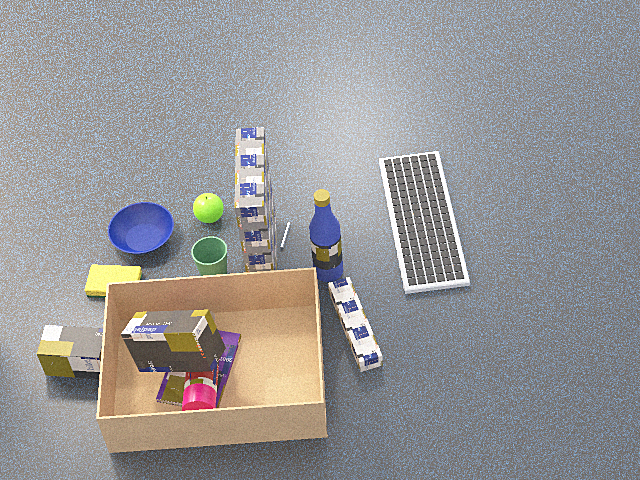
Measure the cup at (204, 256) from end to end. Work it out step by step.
Actual size ≈ 6.9 cm
Edges: (192, 256), (226, 256)
Size in the image = 226 − 192 = 34 px
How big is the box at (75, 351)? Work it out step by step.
Actual size ≈ 12.0 cm
Edges: (38, 349), (100, 353)
Size in the image = √((100 − 38)² + (353 − 349)²) = 62 px
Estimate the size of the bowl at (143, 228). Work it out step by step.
Actual size ≈ 13.2 cm
Edges: (108, 228), (172, 228)
Size in the image = 172 − 108 = 64 px
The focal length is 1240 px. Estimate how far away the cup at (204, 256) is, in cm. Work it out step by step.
Distance = focal length × actual size ÷ size in the image = 1240 × 6.9 ÷ 34 = 251.6 cm
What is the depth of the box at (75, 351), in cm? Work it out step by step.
Distance = focal length × actual size ÷ size in the image = 1240 × 12.0 ÷ 62 = 240.0 cm
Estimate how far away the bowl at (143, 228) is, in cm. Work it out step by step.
Distance = focal length × actual size ÷ size in the image = 1240 × 13.2 ÷ 64 = 255.8 cm
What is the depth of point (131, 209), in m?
2.61
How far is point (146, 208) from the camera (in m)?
2.61
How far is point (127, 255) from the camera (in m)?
2.57
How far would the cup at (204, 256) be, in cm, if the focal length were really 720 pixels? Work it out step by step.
Distance = focal length × actual size ÷ size in the image = 720 × 6.9 ÷ 34 = 146.1 cm
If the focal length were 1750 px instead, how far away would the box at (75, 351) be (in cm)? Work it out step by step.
Distance = focal length × actual size ÷ size in the image = 1750 × 12.0 ÷ 62 = 338.7 cm
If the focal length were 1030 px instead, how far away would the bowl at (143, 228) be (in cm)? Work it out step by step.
Distance = focal length × actual size ÷ size in the image = 1030 × 13.2 ÷ 64 = 212.4 cm
